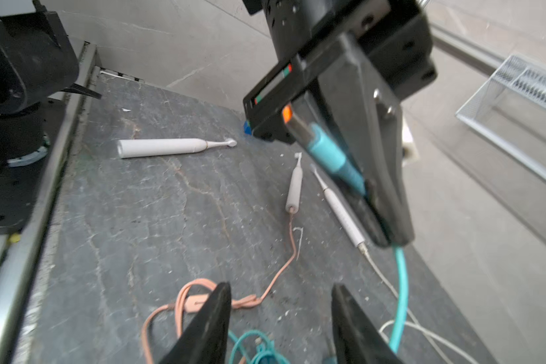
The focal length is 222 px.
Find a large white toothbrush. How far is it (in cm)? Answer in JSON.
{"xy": [164, 147], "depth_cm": 35.2}
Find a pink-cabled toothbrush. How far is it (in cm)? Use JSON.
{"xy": [295, 187], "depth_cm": 45.5}
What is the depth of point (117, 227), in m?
0.255
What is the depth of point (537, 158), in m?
0.460
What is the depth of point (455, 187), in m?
0.562
